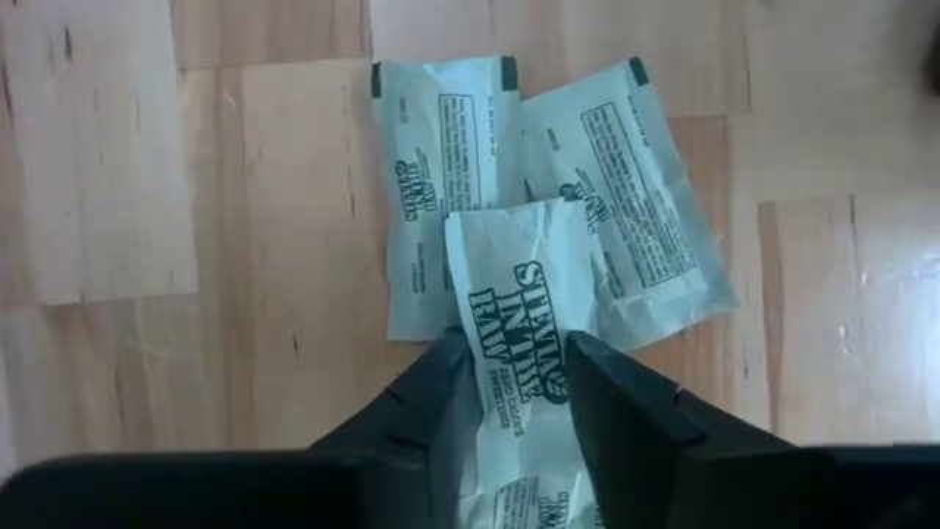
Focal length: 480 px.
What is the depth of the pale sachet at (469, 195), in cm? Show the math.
Real span ≈ 3.1 cm
Endpoints: (389, 201), (524, 192)
Span in pixels = sqrt((524 - 389)^2 + (201 - 192)^2) = 135 px
Depth = focal length * real span / span in pixels = 480 * 3.1 / 135 = 11.0 cm
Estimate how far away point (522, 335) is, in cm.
10.5
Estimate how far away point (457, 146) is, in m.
0.109
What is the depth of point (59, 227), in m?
0.105
